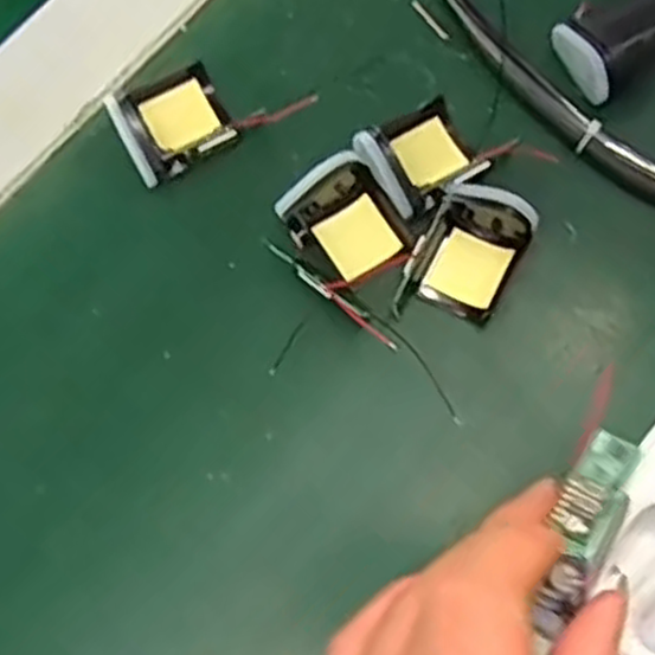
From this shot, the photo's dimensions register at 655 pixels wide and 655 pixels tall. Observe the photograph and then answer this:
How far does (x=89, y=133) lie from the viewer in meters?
0.355

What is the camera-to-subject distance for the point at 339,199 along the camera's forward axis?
33.4 cm

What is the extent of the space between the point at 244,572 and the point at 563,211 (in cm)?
17.4

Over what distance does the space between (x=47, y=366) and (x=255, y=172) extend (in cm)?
10.5

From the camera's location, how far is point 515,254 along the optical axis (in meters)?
0.329

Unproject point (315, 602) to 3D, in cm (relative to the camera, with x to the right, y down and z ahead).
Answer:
(-0.4, 9.2, 29.8)

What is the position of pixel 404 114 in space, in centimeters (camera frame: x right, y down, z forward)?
(3.0, -8.2, 35.4)

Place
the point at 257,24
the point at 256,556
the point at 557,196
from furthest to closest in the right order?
the point at 257,24, the point at 557,196, the point at 256,556

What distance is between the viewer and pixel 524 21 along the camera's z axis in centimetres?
39.4

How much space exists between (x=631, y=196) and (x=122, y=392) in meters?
0.201

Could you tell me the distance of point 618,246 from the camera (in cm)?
33.3

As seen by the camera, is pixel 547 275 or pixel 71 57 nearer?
pixel 547 275

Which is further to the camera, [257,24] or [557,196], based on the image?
[257,24]

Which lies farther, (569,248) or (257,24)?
(257,24)

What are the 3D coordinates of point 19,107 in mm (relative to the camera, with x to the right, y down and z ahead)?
(-119, -85, 360)

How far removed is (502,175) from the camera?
1.111 feet

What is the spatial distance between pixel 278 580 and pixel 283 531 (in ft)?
0.055

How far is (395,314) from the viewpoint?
0.320m

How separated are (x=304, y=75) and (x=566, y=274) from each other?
0.129m

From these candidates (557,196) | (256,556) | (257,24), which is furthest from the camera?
(257,24)

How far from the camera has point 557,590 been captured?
0.696 feet

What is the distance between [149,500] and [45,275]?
0.092 metres

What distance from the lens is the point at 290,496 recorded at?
0.310m
